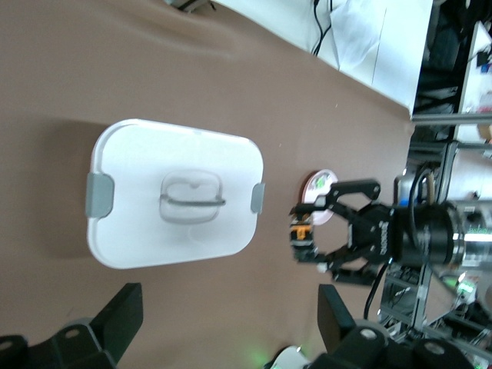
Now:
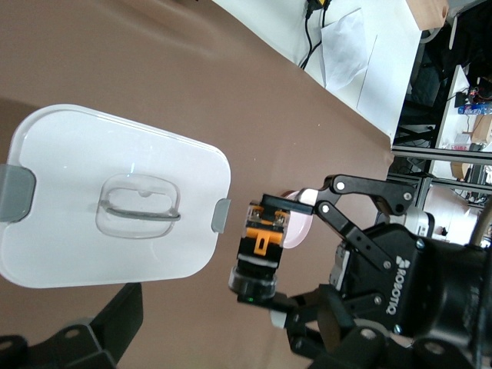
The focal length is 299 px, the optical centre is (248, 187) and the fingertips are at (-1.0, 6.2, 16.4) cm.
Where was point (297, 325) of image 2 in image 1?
[333, 268]
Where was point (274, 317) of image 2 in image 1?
[320, 266]
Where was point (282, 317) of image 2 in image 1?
[324, 264]
